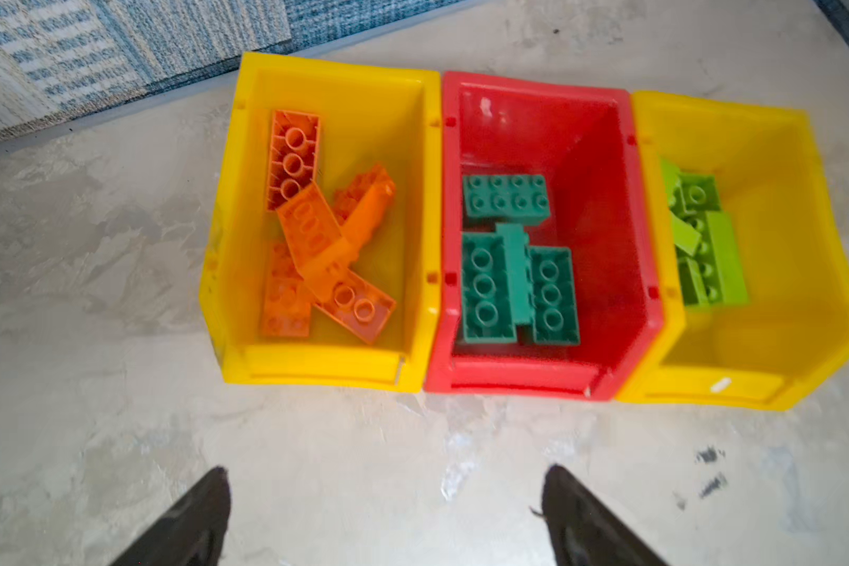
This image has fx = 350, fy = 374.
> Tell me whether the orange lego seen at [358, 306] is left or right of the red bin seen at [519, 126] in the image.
Left
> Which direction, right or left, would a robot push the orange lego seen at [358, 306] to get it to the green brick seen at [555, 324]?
Right
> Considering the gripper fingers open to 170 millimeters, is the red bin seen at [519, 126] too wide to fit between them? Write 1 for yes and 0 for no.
0
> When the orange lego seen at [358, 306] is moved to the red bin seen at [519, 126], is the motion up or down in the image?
Up
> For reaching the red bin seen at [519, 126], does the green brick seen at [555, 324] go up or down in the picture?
Up
